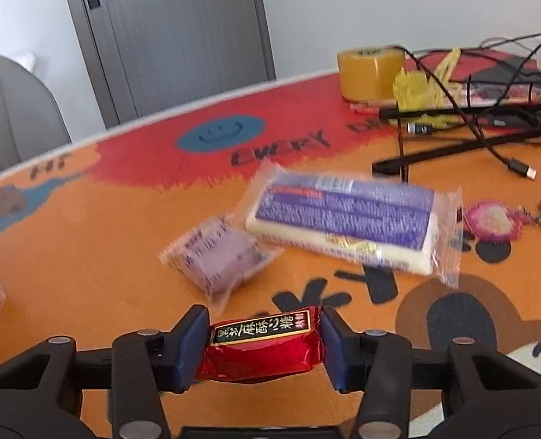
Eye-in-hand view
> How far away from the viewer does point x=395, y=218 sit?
roughly 21.2 centimetres
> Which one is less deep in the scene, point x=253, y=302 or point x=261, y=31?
point x=253, y=302
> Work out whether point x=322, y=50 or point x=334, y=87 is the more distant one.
point x=322, y=50
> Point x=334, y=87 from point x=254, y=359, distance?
roughly 43.9 centimetres
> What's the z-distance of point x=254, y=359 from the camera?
roughly 11.7 centimetres
